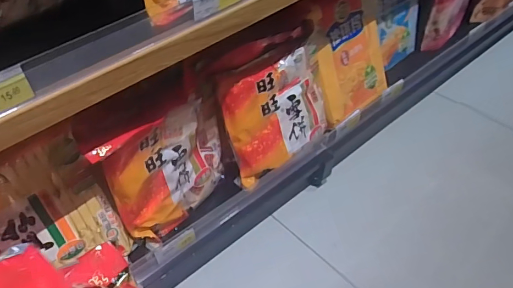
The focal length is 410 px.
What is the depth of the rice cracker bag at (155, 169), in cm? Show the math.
Edges: (116, 209), (218, 124)
True span ≈ 21.7 cm
Apparent span = sqrt((218 - 116)^2 + (209 - 124)^2) = 133 px
Distance from the camera = focal length * true span / apparent span = 410 * 21.7 / 133 = 66.9 cm
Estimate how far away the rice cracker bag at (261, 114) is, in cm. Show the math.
Edges: (303, 21), (244, 188)
True span ≈ 32.6 cm
Apparent span = sqrt((303 - 244)^2 + (188 - 21)^2) = 177 px
Distance from the camera = focal length * true span / apparent span = 410 * 32.6 / 177 = 75.5 cm
